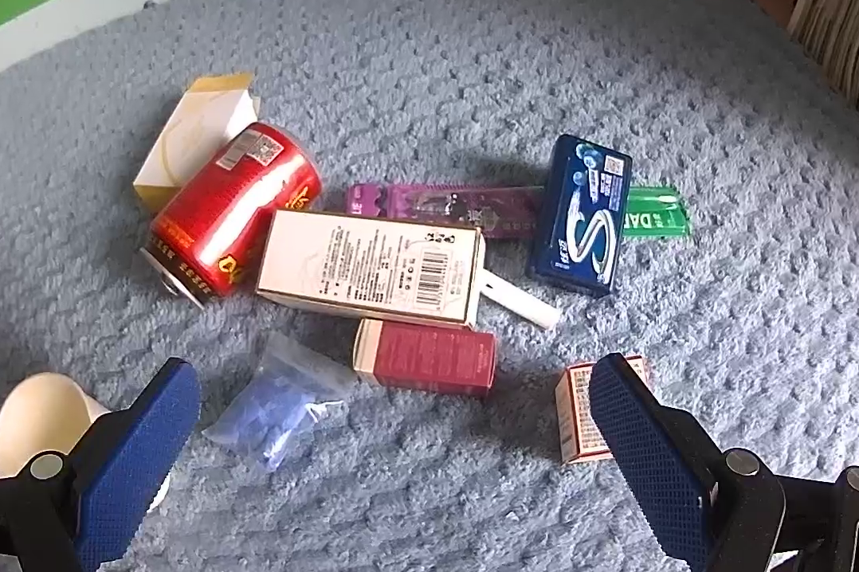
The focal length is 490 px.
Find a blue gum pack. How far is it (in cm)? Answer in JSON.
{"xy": [583, 216], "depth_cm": 27.0}
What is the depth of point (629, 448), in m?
0.088
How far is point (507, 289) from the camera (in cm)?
27.2
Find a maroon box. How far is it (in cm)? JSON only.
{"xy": [428, 357], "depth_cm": 23.4}
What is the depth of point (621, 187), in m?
0.274
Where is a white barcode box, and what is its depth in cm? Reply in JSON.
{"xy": [372, 268], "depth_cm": 24.1}
